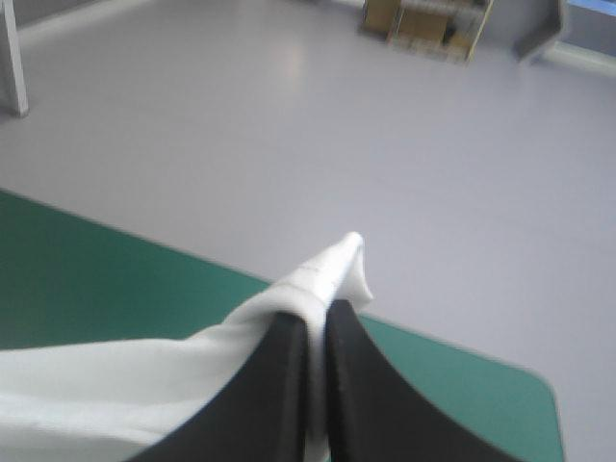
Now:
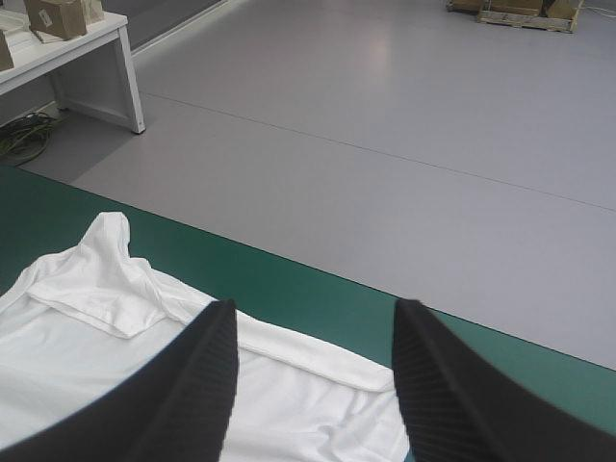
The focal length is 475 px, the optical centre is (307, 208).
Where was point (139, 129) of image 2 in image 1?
[20, 111]
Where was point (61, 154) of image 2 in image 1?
out of view
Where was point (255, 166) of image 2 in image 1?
[155, 162]
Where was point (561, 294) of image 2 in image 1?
[451, 304]
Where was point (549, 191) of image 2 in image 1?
[443, 206]
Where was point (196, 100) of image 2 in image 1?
[92, 87]
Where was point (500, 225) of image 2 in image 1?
[399, 237]
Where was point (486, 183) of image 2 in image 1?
[388, 195]
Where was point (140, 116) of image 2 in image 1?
[22, 97]
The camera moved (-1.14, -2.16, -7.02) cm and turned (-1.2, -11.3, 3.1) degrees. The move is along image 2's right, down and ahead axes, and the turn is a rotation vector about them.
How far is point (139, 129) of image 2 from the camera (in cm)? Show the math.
In image 1: (20, 111)
Lens distortion: small
Corrected for the turn = (20, 111) rotated by (1.2, 11.3, -3.1) degrees = (130, 122)
Disparity in x = 130 − 139 = -9 px, too small to triangulate
Depth by eye ≈ 259.2 cm
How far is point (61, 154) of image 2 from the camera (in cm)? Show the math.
In image 1: out of view, so can't triangulate
Depth by eye ≈ 240.5 cm
